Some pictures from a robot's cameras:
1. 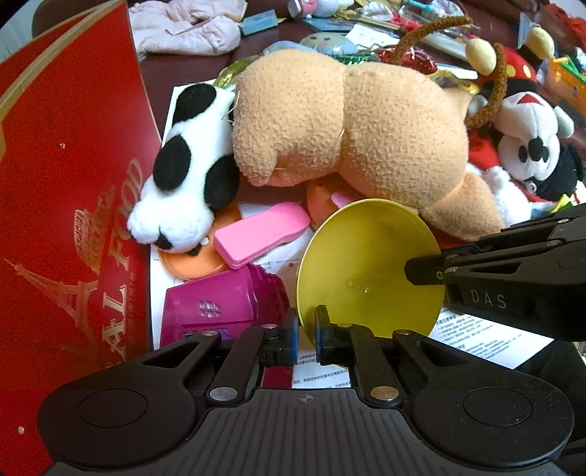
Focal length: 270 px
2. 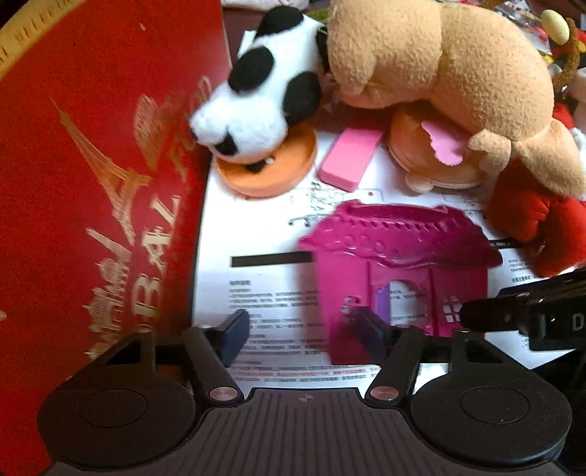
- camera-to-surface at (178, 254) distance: 20.5 cm
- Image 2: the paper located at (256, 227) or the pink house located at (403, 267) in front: the pink house
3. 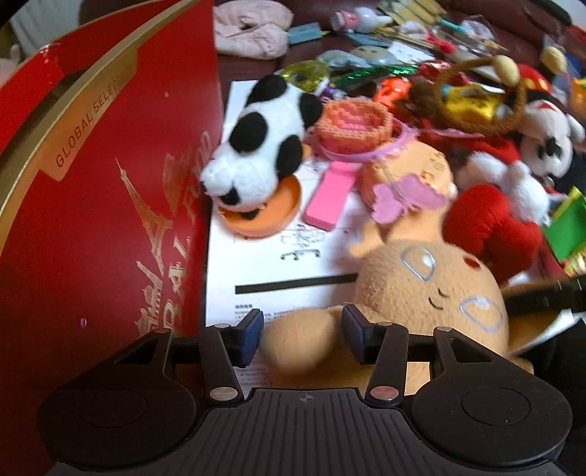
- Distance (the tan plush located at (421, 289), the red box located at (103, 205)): 18.0 cm
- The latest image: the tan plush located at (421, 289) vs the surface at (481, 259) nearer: the tan plush located at (421, 289)
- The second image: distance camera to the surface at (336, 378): 16.9 cm
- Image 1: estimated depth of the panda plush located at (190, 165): 19.7 cm
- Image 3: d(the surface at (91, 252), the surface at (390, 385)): 12.8 cm
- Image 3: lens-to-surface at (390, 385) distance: 6.3 cm
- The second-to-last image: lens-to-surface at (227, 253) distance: 21.1 cm
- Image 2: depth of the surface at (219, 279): 20.4 cm
